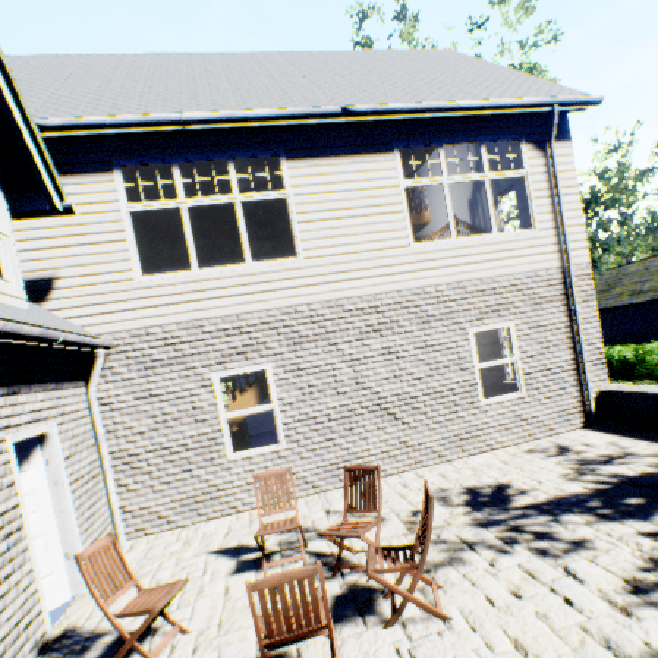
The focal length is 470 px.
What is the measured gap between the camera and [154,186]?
10816mm

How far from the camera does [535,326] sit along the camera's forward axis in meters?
9.56

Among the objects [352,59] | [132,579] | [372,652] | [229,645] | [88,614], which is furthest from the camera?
[352,59]

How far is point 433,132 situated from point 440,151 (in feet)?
1.30

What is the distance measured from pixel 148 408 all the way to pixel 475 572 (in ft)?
19.8

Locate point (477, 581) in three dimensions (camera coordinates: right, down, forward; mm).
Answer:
(1510, 2562, 4434)

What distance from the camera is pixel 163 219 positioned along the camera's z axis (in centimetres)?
1293

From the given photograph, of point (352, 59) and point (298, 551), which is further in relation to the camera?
point (352, 59)

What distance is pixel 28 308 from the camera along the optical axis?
698cm

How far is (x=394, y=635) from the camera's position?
152 inches

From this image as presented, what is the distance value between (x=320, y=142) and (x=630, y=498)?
7.82m

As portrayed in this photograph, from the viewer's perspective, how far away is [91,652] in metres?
4.69

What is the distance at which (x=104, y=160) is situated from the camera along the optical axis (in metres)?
8.58

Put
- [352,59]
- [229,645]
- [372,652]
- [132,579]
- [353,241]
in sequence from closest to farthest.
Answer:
1. [372,652]
2. [229,645]
3. [132,579]
4. [353,241]
5. [352,59]

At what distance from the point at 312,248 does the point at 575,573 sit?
6713mm

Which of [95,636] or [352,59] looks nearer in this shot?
[95,636]

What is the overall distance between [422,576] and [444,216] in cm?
1375

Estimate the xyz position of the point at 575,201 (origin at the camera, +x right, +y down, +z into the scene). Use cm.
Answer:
(536, -274, 993)

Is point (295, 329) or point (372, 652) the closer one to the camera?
point (372, 652)

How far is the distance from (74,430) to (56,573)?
191 centimetres

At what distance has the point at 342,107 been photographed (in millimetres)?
8818

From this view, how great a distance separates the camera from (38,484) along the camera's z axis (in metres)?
6.12

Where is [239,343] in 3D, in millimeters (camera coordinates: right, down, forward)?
(-1558, 293, 8634)
